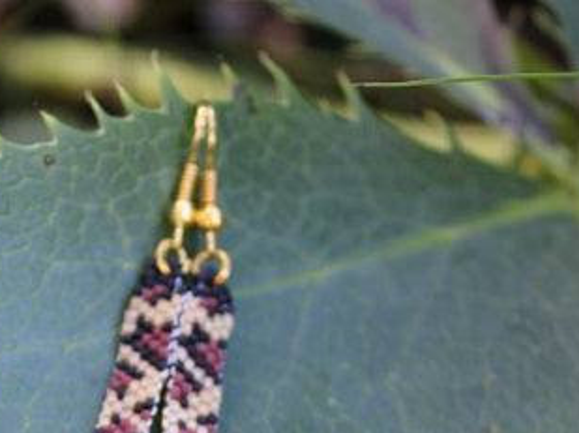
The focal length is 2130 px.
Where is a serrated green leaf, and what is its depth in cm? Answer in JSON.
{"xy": [323, 347], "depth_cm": 25.0}
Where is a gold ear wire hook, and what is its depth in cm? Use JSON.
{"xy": [210, 201], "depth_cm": 24.9}
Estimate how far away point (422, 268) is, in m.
0.26
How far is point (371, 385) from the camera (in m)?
0.25
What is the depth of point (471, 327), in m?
0.26
